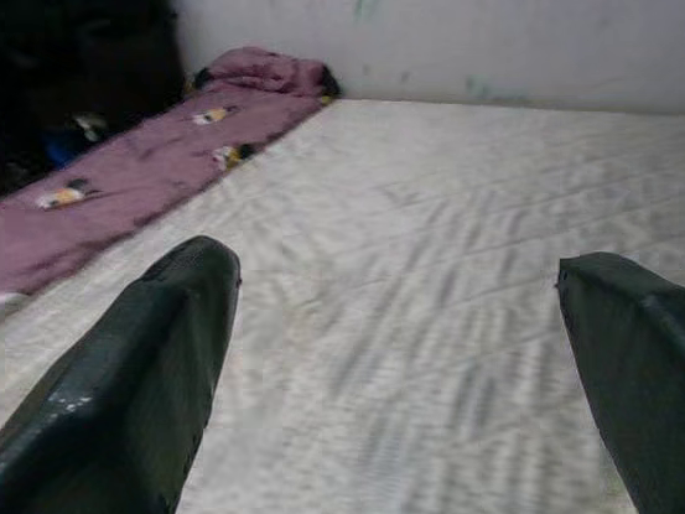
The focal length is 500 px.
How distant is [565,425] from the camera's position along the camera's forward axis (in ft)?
1.663

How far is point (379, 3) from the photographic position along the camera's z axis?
1.324 m

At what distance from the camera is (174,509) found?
78mm

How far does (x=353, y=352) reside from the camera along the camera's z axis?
62.5 cm

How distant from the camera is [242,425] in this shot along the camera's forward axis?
1.821 feet

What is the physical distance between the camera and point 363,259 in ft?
2.591

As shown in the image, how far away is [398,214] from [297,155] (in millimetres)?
381

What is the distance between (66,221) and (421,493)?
84.5 cm

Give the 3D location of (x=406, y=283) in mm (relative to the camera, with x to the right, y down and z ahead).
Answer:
(93, 37, 729)

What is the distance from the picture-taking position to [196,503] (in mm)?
487

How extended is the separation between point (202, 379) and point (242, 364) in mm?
570

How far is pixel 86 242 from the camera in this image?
0.898 metres

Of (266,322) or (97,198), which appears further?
(97,198)

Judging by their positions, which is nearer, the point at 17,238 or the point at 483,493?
the point at 483,493

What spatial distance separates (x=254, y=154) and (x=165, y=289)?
1167mm

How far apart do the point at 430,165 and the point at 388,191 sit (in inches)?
5.50

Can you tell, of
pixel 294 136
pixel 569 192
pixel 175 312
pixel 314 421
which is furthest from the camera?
pixel 294 136

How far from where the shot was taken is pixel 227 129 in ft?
4.212

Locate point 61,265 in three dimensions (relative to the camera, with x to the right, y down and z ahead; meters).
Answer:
(-0.466, 0.014, 0.860)

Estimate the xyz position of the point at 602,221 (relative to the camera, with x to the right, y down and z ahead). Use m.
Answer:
(0.421, -0.058, 0.804)

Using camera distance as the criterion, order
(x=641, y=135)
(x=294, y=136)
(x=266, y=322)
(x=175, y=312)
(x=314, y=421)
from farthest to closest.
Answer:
(x=294, y=136) → (x=641, y=135) → (x=266, y=322) → (x=314, y=421) → (x=175, y=312)

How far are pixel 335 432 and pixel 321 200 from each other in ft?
1.726

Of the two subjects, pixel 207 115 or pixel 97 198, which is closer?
pixel 97 198
